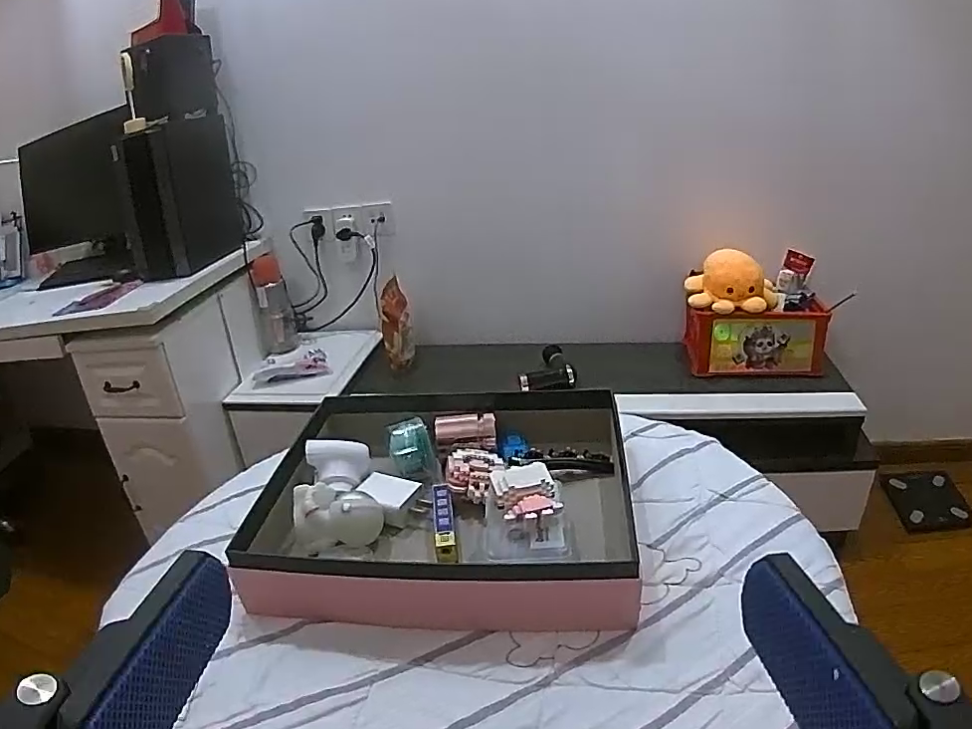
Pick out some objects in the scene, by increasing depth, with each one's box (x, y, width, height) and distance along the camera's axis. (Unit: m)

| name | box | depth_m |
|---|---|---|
| pink storage box | [228, 390, 413, 241] | 0.359 |
| white game controller | [292, 483, 93, 68] | 0.447 |
| orange octopus plush | [684, 249, 98, 66] | 1.249 |
| black computer tower | [113, 115, 132, 166] | 1.271 |
| red toy box | [683, 299, 149, 78] | 1.272 |
| white desk | [222, 330, 159, 136] | 1.378 |
| black computer monitor | [18, 106, 110, 148] | 1.415 |

